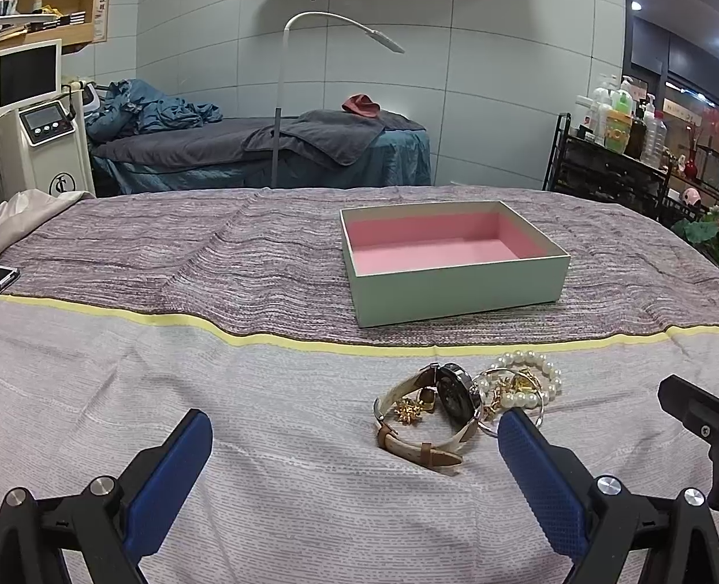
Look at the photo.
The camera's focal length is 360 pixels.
Prompt: What's the camera depth reading for the surface at column 191, row 227 (centimeters)? Roughly is fine.
Response: Roughly 44 centimeters from the viewpoint.

Prompt: Please report the distance between the lens and the surface at column 218, row 146. Report lengths in centimeters. Roughly is fine.
Response: Around 105 centimeters.

Prompt: Check: the surface at column 473, row 212 nearer than 88 centimeters to camera?
Response: yes

Prompt: From the camera, how far is the surface at column 472, row 545 (centimeters)? Roughly is fine.
Response: About 13 centimeters from the camera.

Prompt: Given 40 centimeters, is the surface at column 366, row 291 nearer the camera than that?
Response: yes

Prompt: Is the surface at column 354, row 546 nearer to the camera than the surface at column 156, row 299, or the other way round?
Response: Going with the surface at column 354, row 546.

